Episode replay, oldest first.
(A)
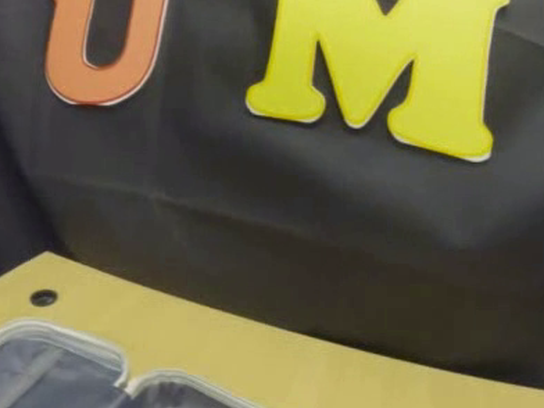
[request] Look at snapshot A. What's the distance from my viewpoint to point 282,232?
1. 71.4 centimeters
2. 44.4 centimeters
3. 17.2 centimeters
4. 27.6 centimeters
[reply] 1
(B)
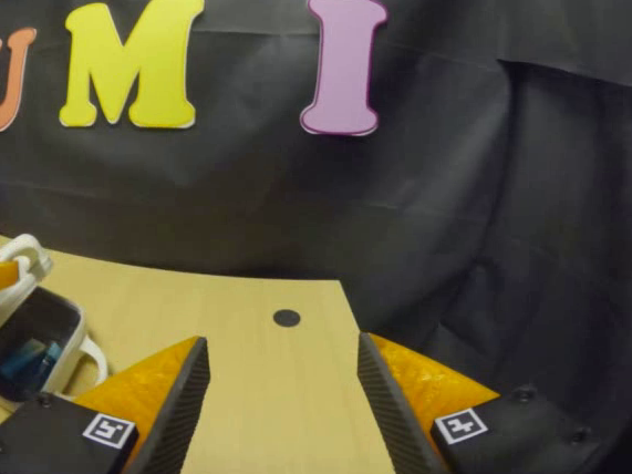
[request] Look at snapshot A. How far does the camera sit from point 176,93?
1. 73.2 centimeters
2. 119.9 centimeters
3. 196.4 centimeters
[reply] 1
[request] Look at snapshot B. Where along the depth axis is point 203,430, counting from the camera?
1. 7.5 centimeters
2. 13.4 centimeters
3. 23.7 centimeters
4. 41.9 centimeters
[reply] 4
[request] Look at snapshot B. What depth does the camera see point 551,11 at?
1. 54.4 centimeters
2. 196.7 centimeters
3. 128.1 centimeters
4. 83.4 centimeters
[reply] 1
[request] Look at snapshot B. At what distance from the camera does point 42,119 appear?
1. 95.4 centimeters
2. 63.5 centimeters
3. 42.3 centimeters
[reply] 2
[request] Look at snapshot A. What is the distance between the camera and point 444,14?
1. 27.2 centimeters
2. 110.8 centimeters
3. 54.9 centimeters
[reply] 3
